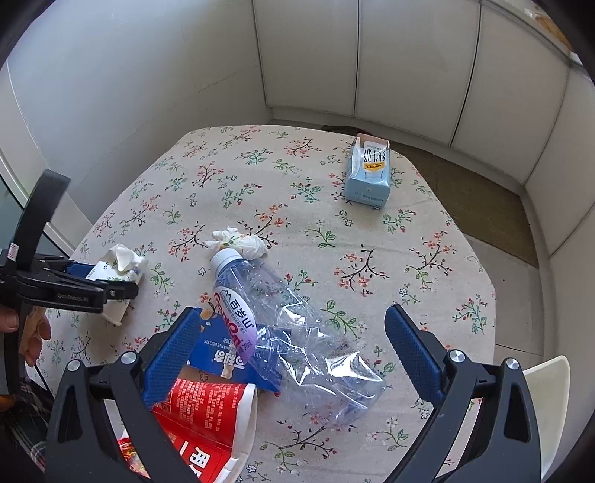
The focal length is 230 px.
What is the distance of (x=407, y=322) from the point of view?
3.40 inches

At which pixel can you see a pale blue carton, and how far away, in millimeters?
(368, 171), 255 millimeters

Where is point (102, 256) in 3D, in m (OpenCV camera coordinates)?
(-0.285, 0.015, 0.255)

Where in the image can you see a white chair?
(550, 394)

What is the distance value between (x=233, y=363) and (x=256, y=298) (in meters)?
0.058

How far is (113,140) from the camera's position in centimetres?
37.3

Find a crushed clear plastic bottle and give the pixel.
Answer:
(293,327)

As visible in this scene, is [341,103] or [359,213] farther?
[341,103]

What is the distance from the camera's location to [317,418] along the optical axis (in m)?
0.147

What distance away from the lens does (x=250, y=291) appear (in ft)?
0.549

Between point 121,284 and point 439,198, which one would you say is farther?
point 439,198

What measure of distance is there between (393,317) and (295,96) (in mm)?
958

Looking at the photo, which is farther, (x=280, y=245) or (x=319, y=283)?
(x=280, y=245)

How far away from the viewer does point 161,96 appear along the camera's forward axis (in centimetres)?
43.8

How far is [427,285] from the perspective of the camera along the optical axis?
0.674ft

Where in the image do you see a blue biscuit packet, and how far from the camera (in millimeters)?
(219, 357), 165 millimeters

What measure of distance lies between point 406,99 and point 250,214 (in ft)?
2.440

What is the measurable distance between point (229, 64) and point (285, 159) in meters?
0.610

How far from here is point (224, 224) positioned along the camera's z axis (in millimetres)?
266

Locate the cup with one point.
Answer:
(119, 263)

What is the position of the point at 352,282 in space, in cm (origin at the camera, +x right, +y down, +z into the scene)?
(5.8, 3.5, 21.5)

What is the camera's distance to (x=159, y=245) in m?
0.256

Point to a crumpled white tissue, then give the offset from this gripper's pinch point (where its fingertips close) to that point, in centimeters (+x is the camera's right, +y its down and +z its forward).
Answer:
(242, 243), offset (-5.1, -3.9, 9.4)
